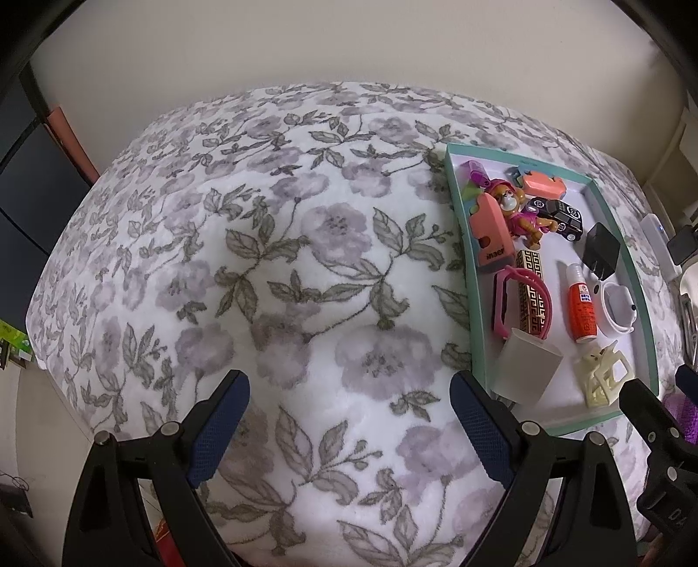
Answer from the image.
depth of point (x=247, y=353)
[cm] Just the number. 20.1
In this picture, how far from the camera is point (x=456, y=193)? [cm] Just the number. 22.7
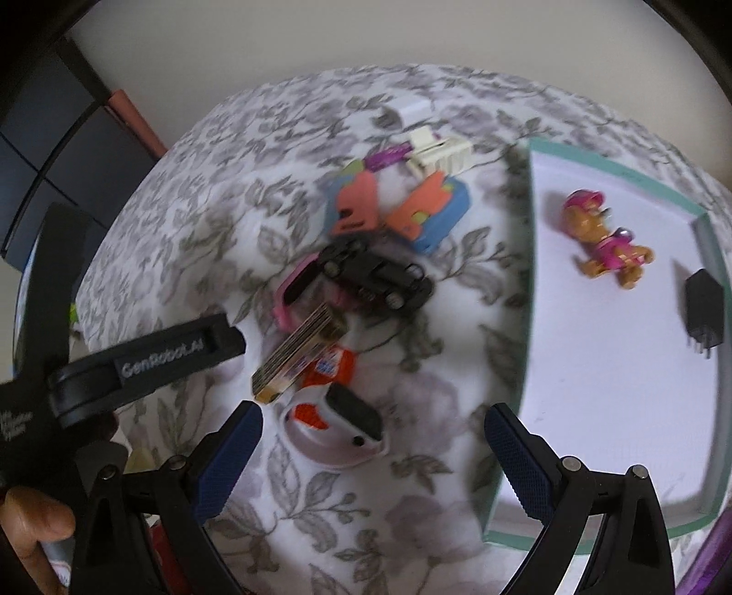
depth of point (x=398, y=518)
[cm] Just the number. 13.8
In this picture, how far from the camera is point (x=590, y=457)? [cm] Just the number. 11.7
